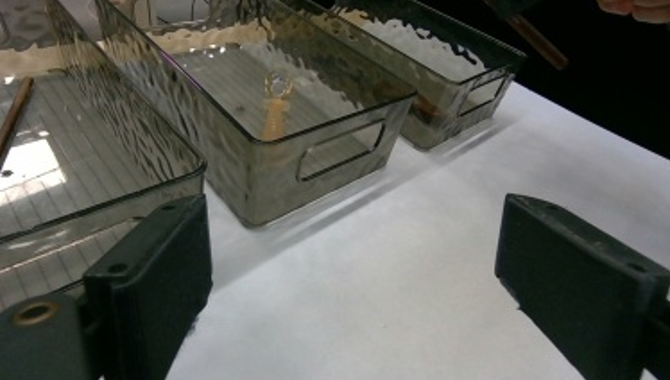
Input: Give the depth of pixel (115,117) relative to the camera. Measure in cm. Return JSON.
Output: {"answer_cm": 27.8}
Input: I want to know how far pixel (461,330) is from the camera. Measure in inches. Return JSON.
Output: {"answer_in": 9.7}
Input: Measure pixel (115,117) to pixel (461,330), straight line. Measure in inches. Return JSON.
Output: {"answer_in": 11.0}
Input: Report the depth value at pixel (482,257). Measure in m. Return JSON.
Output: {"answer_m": 0.297}
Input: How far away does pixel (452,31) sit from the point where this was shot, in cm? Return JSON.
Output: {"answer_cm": 47.2}
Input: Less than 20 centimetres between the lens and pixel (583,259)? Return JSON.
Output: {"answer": true}
